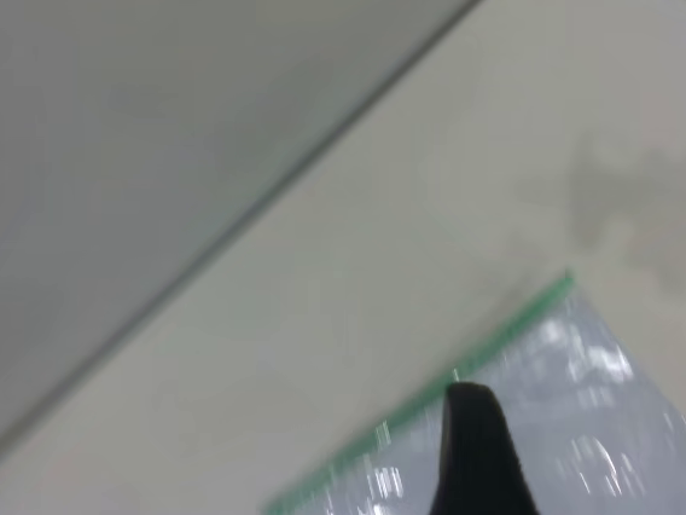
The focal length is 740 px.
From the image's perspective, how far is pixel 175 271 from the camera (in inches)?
24.74

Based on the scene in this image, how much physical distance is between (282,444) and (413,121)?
0.319 metres

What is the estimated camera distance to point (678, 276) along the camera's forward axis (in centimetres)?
64.3

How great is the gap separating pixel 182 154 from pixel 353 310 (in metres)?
0.185

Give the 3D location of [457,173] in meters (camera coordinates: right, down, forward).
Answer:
(0.103, -0.076, 0.671)

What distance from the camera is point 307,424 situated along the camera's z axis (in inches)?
22.44

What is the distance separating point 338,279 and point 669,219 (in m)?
0.301

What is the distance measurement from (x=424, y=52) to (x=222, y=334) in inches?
13.40

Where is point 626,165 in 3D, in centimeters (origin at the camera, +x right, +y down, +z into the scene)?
(25.8, -8.4, 68.2)

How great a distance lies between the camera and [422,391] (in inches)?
23.07

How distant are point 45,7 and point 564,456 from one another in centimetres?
47.0

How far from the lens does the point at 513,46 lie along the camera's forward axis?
0.728 meters

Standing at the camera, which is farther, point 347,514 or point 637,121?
point 637,121

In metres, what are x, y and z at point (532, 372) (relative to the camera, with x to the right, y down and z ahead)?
(0.153, 0.094, 0.602)

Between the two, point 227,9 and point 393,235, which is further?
point 393,235

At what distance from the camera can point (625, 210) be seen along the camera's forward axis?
0.664 meters

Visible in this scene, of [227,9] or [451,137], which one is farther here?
[451,137]

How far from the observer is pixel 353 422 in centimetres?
57.4

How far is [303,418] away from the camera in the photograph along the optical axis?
57.2 centimetres

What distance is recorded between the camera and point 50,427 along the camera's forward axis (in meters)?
0.556

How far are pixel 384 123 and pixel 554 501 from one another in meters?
0.355
